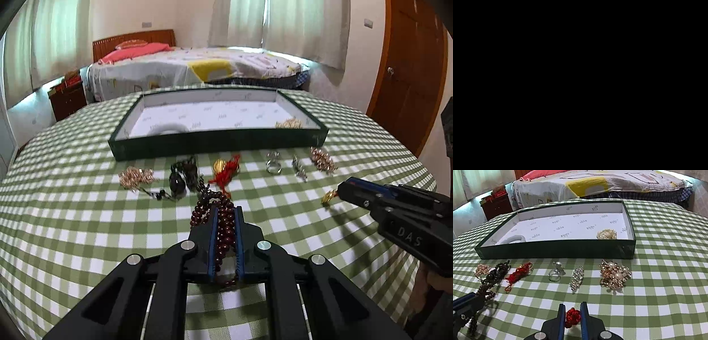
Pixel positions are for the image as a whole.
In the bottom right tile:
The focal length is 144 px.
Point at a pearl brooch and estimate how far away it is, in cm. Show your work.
Position in the image: (614, 276)
Opposite edges: (599, 270), (626, 281)
Apparent span = sqrt((626 - 599)^2 + (281 - 270)^2) = 29 px
Actual span: about 3.8 cm
Depth = focal length * actual span / apparent span = 144 * 3.8 / 29 = 18.9 cm
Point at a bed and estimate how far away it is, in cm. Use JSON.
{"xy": [600, 180], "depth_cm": 58.1}
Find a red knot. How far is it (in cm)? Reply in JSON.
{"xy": [573, 316], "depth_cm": 12.4}
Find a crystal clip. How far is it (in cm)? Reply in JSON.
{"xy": [576, 279], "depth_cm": 19.5}
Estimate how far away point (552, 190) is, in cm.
66.2
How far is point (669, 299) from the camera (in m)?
0.146
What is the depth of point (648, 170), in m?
1.079
